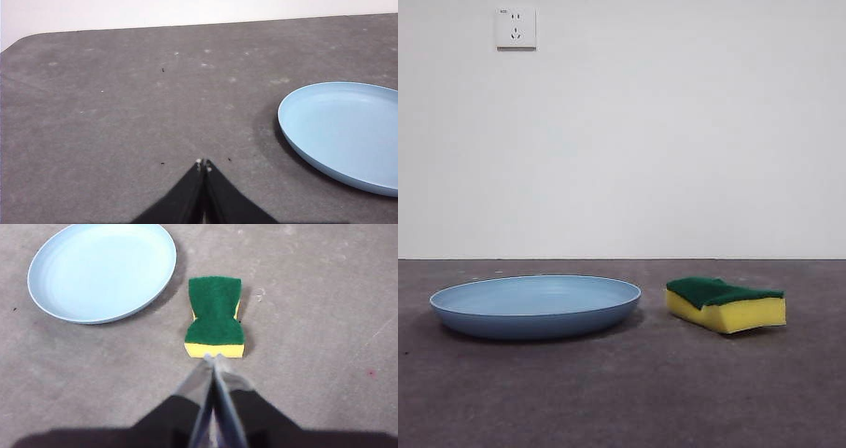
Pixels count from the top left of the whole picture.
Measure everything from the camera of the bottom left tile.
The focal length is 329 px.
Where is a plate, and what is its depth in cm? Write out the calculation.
Position in the image: (102, 267)
Edge pixels: (29, 292), (175, 246)
Span in pixels = √((175 − 29)² + (292 − 246)²) = 153 px
True span ≈ 20.1 cm
Distance = focal length × true span / span in pixels = 329 × 20.1 / 153 = 43.2 cm
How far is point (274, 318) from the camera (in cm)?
41.7
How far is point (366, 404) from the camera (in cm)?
34.9
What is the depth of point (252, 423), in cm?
8.2
